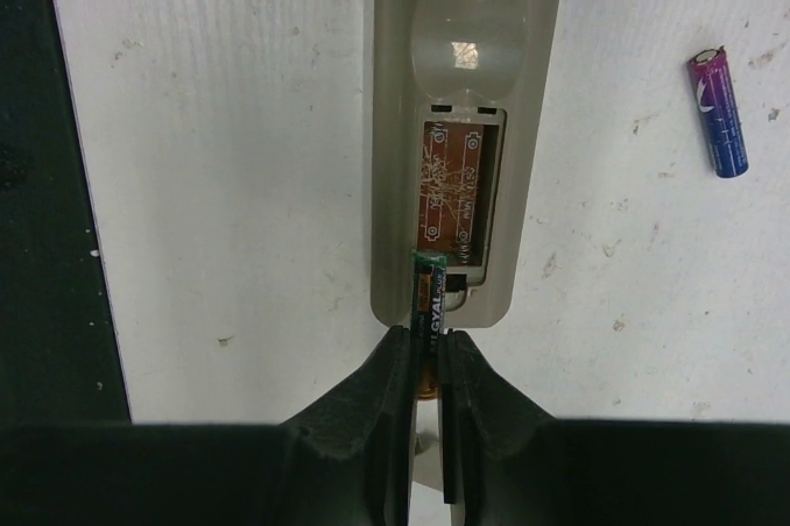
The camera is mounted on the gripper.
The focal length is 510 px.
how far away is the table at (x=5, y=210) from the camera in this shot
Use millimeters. About 156 millimeters
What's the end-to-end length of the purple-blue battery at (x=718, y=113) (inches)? About 1.7 inches
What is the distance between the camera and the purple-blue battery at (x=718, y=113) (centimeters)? About 16.1 centimeters
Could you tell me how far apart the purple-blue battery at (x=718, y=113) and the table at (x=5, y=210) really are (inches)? About 9.0 inches
